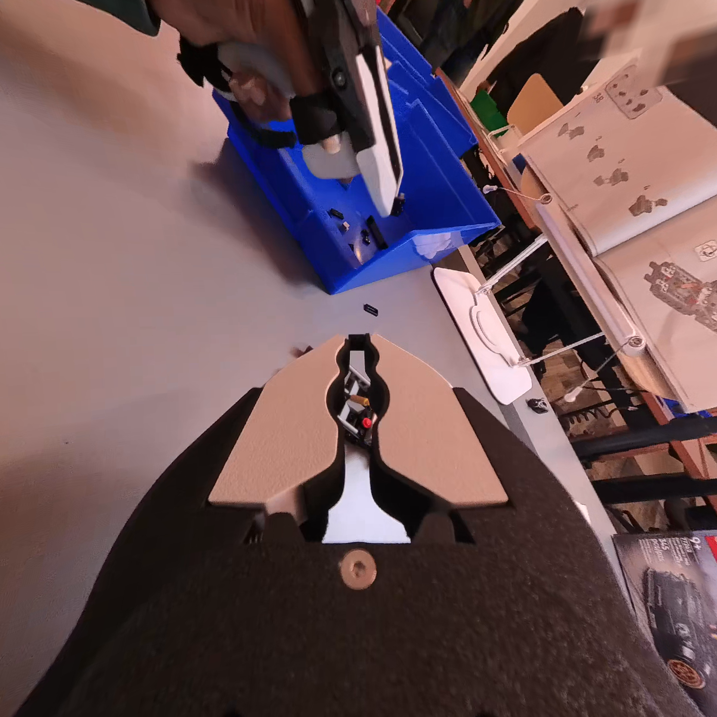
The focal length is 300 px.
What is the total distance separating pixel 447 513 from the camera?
0.06m

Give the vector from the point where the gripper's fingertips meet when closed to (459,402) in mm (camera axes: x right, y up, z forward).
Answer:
(31, -21, -54)

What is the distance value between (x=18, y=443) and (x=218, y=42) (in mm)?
234

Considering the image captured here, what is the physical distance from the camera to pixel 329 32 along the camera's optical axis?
0.477 ft

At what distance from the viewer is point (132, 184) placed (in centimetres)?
20.6

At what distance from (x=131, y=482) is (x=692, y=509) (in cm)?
194.3

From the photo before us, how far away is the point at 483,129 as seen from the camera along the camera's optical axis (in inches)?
70.28

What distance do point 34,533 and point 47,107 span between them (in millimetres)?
249

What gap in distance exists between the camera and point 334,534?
0.626 ft

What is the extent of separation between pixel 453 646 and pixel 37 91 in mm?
337

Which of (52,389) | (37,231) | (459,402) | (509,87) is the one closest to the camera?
(459,402)

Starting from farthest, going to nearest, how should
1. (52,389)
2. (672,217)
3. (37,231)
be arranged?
(672,217) > (37,231) > (52,389)

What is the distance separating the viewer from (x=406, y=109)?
1.376ft

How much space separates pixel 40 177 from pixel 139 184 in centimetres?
5.0

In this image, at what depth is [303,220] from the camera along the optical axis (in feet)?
0.82

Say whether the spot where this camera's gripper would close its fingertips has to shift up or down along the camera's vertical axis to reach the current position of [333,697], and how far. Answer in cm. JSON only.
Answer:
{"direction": "down", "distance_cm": 5.1}

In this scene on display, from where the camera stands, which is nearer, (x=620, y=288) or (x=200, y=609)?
(x=200, y=609)

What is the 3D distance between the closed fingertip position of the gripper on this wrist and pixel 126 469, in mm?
124

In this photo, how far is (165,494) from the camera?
0.07 metres

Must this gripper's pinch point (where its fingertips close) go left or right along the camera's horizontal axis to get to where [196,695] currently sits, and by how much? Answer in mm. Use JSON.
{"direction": "left", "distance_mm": 20}

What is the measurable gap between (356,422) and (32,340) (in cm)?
18.5

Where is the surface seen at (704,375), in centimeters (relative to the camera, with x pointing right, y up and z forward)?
(32.9, -1.6, 28.6)

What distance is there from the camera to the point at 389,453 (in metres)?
0.07

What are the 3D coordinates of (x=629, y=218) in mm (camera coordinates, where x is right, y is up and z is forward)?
(282, 146, 313)

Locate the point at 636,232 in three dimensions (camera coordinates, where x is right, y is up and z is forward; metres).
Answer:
(0.292, 0.132, 0.315)

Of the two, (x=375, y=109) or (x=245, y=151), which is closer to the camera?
(x=375, y=109)

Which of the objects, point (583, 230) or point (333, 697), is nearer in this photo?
point (333, 697)
